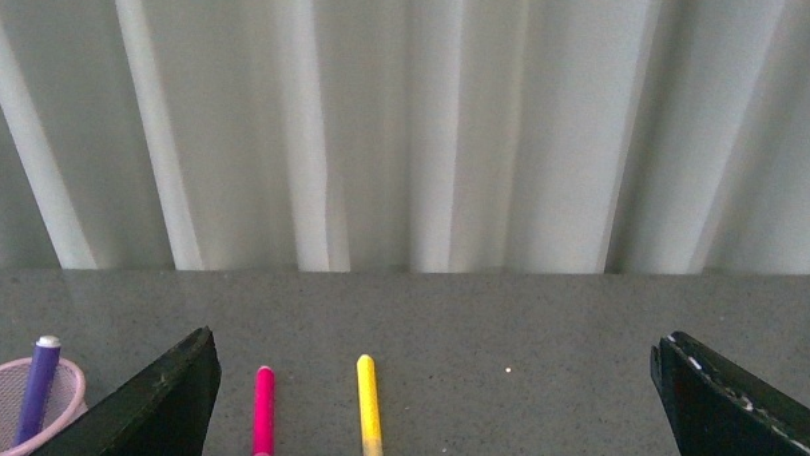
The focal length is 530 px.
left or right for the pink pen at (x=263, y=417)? Left
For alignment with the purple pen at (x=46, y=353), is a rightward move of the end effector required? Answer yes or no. No
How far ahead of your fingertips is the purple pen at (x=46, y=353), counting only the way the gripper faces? 190mm
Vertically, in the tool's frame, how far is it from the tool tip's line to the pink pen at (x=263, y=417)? 286mm down
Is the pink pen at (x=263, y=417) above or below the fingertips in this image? Below
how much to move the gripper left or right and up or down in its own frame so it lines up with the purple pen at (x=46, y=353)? 237mm left, then 183mm down
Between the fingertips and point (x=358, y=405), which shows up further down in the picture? Point (x=358, y=405)
